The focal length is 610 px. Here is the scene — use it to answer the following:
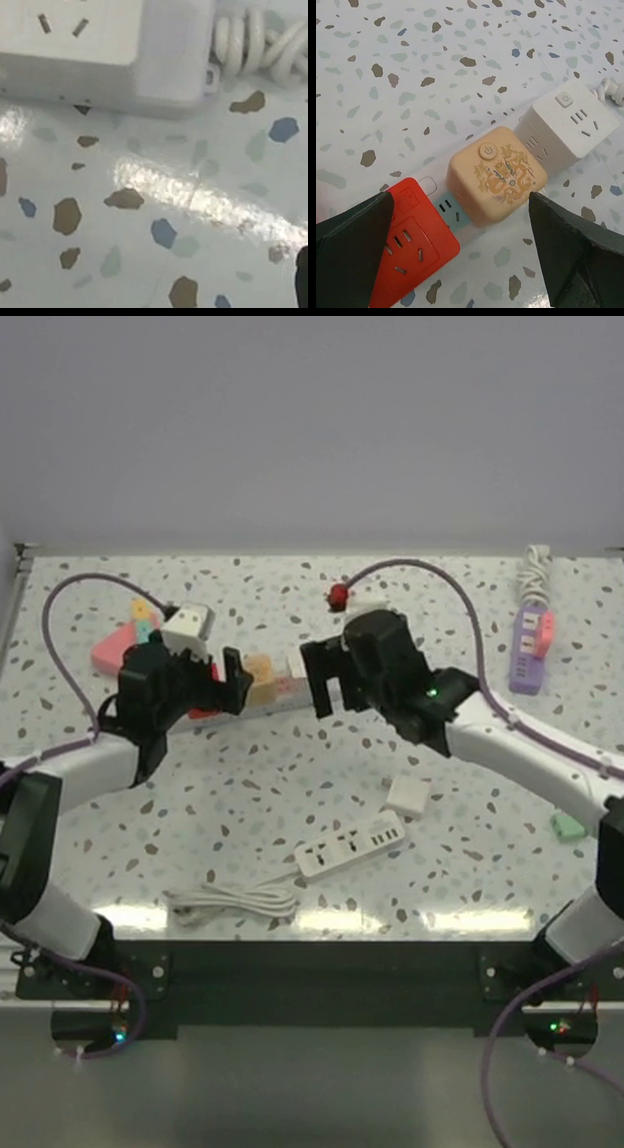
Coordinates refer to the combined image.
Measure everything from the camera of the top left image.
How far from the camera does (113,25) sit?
0.753 feet

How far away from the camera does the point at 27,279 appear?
30.2 cm

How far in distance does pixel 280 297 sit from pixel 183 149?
3.53 inches

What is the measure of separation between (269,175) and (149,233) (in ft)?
0.224

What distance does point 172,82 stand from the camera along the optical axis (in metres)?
0.287

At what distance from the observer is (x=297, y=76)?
1.023 ft

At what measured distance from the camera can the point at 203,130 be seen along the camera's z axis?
316 mm

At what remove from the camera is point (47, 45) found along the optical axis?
22.8 centimetres

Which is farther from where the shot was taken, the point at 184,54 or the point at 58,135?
the point at 58,135

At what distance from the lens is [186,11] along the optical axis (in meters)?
0.292

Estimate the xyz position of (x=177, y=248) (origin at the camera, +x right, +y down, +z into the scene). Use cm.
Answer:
(1.2, 4.8, 30.7)

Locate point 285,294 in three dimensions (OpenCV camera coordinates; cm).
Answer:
(6.6, 7.1, 30.6)

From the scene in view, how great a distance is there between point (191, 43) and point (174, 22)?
0.013 metres

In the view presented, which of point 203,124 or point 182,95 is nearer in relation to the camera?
point 182,95

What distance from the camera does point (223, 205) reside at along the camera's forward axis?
311 millimetres
